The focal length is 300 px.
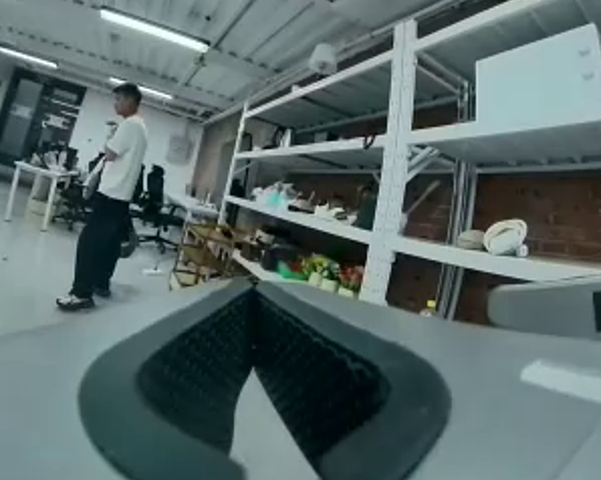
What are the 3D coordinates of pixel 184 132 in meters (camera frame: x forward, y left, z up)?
(4.967, 2.092, 1.876)

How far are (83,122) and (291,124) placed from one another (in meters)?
3.955

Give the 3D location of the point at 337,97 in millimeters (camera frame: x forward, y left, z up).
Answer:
(1981, -290, 975)

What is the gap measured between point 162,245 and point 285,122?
107.21 inches

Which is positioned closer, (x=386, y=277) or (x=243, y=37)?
(x=386, y=277)

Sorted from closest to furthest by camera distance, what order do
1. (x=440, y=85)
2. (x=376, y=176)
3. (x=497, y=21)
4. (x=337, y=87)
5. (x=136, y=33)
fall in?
(x=497, y=21) < (x=440, y=85) < (x=337, y=87) < (x=376, y=176) < (x=136, y=33)

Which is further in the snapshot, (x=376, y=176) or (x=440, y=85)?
(x=376, y=176)

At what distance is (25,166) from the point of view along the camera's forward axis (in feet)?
8.981

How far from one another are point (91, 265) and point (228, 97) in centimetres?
422.9

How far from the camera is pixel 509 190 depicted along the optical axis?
143.2 centimetres

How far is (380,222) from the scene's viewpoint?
4.237ft

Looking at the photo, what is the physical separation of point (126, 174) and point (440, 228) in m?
2.066

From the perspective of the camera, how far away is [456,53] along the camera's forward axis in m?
1.149

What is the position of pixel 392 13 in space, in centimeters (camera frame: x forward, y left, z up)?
(179.5, -75.1, 158.5)

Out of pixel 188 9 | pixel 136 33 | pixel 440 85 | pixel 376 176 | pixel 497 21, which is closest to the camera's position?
pixel 497 21

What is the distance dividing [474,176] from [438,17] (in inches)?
45.94

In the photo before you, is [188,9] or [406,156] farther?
[188,9]

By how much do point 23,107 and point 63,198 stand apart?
2.238 meters

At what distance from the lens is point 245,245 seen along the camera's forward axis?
7.801ft

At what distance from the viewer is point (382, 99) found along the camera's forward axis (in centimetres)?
189.7

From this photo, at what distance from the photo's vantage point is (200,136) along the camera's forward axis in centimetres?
513.0

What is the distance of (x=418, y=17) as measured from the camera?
1.691 m

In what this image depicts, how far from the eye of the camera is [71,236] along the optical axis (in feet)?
10.863
